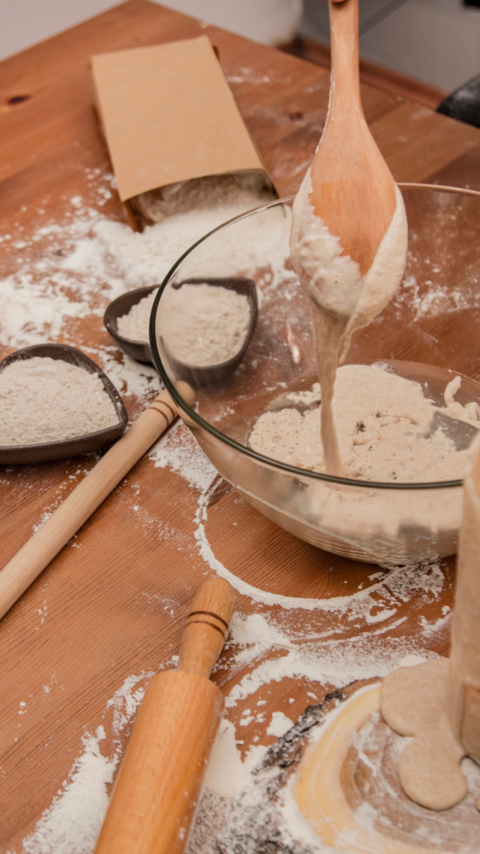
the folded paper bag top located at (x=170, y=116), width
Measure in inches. 5.2 inches
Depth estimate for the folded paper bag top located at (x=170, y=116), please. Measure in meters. 0.836 meters
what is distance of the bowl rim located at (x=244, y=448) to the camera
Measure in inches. 19.4 inches
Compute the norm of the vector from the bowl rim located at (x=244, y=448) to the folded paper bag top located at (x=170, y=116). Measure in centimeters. 43.7 centimeters
